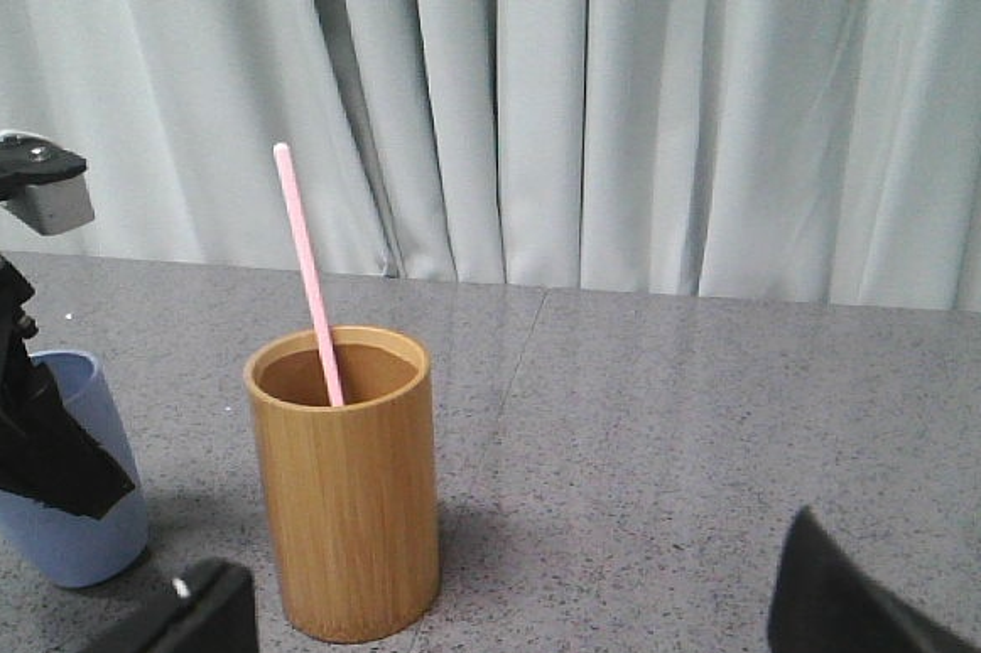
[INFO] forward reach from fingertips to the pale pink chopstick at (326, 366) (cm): 26
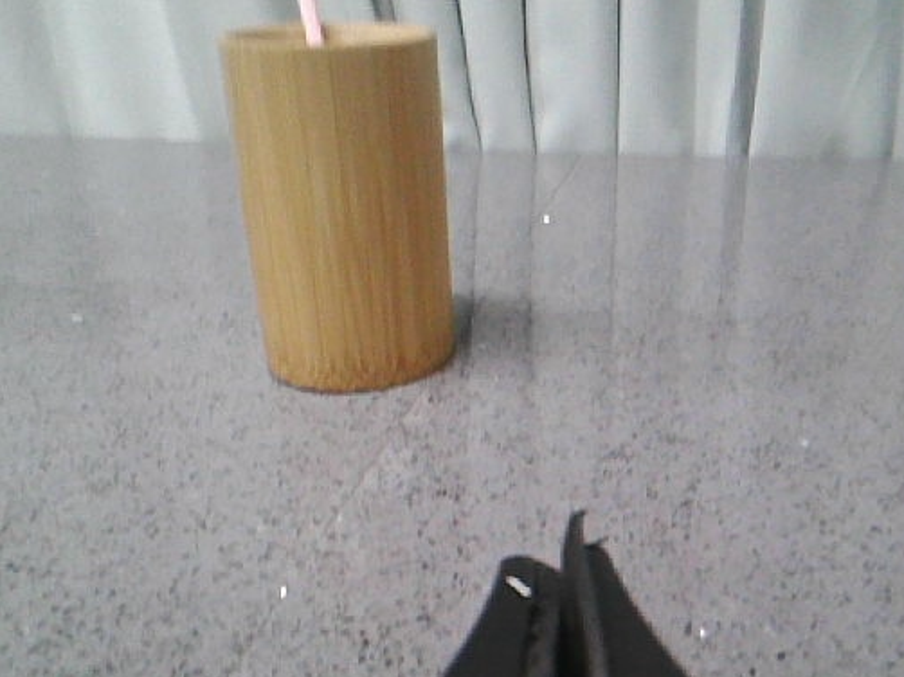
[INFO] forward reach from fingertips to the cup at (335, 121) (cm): 22
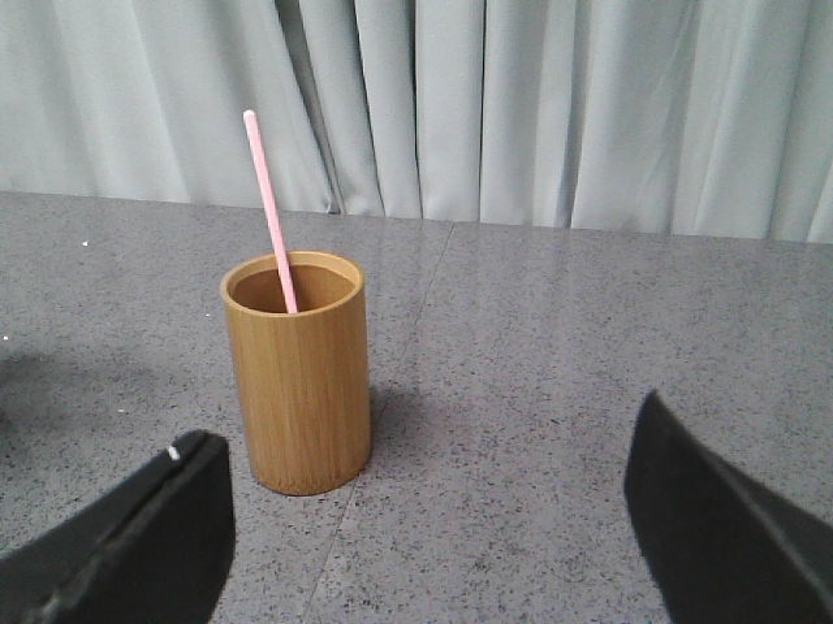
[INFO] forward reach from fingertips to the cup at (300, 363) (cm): 22
